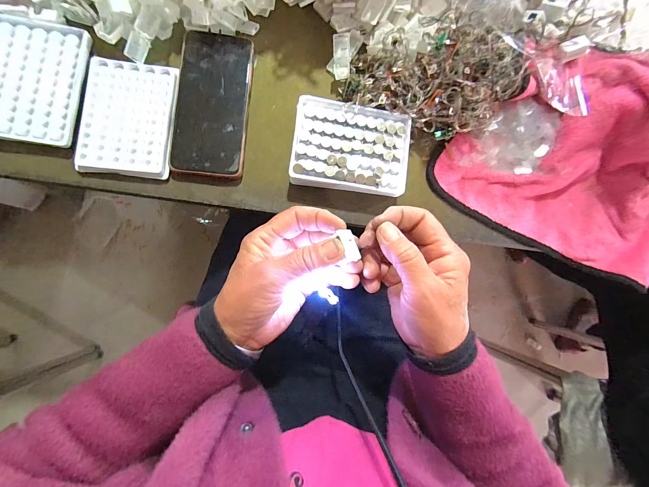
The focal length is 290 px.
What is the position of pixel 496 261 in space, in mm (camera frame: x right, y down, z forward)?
(665, 67, 1132)

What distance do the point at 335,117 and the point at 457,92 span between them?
135 mm

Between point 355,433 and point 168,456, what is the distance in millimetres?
155

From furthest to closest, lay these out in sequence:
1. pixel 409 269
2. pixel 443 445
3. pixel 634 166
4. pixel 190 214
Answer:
pixel 190 214 → pixel 634 166 → pixel 443 445 → pixel 409 269

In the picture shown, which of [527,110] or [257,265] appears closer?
[257,265]

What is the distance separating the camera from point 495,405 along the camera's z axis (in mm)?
248

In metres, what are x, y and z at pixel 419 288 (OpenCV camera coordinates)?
(0.071, 0.034, 0.221)

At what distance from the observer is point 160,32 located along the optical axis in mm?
327

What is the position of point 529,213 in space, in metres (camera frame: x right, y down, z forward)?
(0.260, -0.038, 0.372)

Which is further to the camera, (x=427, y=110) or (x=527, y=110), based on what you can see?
(x=527, y=110)

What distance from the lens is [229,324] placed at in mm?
228

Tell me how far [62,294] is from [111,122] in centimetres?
95.0

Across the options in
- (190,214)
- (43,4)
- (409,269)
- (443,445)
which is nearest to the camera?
(409,269)

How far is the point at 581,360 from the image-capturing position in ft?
3.559

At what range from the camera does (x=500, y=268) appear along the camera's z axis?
113.6 cm

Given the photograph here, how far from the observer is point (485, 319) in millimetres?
1123

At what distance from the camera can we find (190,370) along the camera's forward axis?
23.0 cm

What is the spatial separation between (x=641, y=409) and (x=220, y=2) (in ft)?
3.173

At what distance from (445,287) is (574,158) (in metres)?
0.293

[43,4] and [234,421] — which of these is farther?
[43,4]

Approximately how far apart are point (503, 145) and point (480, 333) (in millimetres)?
949

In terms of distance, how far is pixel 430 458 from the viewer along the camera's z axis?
10.12 inches

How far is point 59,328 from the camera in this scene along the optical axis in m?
0.944
